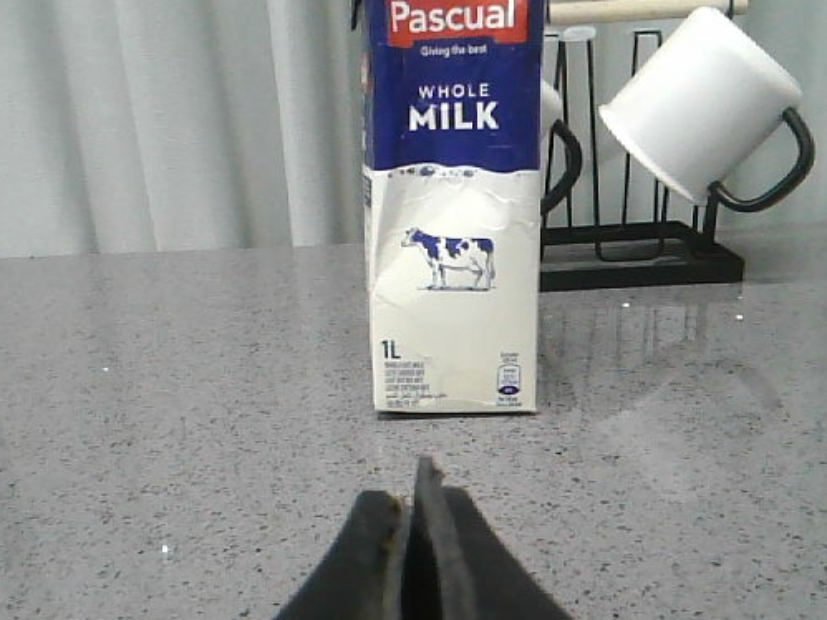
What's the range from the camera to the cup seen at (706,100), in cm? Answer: 48.3
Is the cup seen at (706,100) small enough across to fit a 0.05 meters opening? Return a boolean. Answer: False
